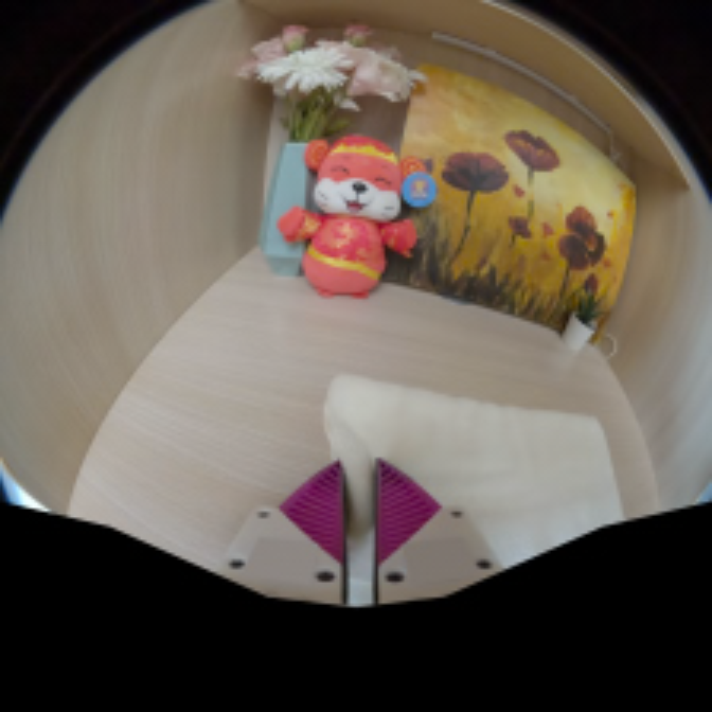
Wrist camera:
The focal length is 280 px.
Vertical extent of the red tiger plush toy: 199 mm.
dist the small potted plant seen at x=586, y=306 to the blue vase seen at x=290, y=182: 509 mm.
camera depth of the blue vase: 298 mm.
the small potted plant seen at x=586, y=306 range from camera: 355 mm.
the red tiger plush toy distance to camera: 272 mm.
